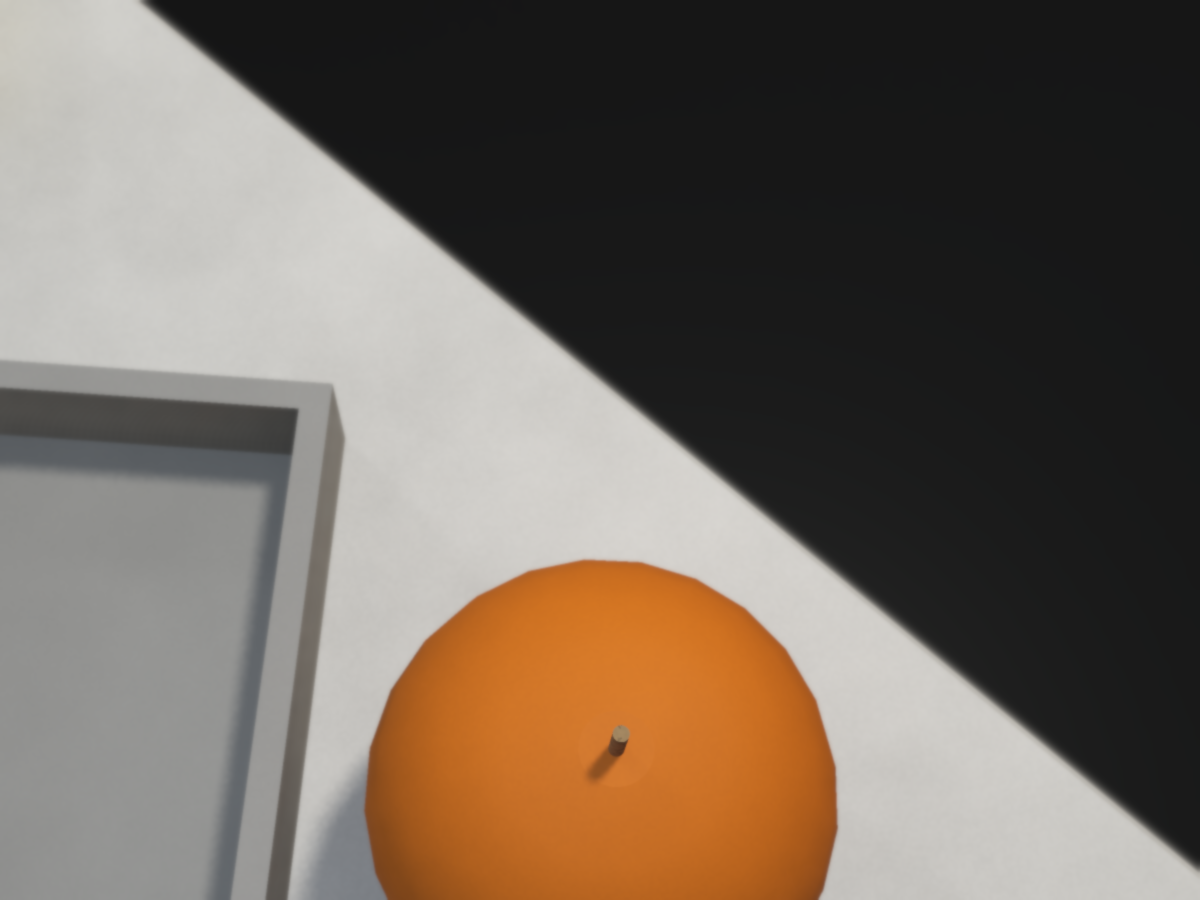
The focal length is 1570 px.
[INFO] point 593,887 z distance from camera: 23.3 cm
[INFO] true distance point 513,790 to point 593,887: 1.9 cm
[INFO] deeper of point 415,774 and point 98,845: point 98,845
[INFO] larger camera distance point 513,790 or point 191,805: point 191,805
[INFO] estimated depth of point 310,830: 30.3 cm
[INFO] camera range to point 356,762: 30.8 cm
